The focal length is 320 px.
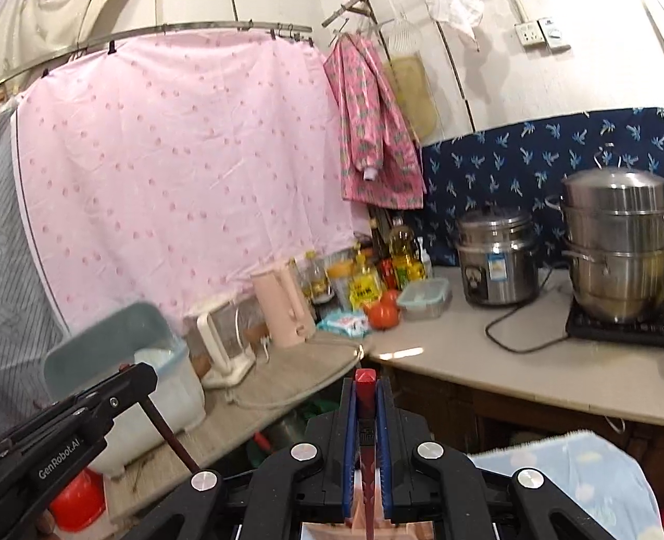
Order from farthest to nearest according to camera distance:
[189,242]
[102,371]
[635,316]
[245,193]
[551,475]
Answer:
[245,193], [189,242], [102,371], [635,316], [551,475]

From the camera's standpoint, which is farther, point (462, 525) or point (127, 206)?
point (127, 206)

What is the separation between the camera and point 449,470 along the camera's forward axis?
60 millimetres

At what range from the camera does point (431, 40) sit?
1014 mm

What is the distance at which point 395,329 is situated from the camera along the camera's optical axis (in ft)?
3.036

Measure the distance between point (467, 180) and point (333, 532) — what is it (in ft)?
3.663

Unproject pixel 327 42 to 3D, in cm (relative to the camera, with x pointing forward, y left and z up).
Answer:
(119.1, 5.1, 102.8)

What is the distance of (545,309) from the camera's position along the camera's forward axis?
75.2cm

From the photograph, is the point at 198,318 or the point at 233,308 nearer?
the point at 198,318

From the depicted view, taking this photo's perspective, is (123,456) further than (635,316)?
Yes

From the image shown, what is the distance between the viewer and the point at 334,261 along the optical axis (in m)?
1.255

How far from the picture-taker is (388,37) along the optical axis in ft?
3.761

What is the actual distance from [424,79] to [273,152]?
67.0cm

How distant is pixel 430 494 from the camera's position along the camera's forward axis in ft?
0.191

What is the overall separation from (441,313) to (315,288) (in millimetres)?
460

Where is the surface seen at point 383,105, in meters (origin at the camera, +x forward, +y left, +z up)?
(1.102, -0.175, 0.630)

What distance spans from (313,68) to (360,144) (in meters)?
0.457

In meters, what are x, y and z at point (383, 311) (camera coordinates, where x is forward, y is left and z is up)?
(0.946, -0.151, -0.124)

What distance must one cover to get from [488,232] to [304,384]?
616 mm

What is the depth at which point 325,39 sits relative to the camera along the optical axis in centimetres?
119.5

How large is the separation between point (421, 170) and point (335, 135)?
0.365 meters

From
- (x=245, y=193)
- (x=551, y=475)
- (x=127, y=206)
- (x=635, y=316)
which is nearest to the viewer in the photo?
(x=551, y=475)

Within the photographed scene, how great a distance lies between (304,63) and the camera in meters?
1.151
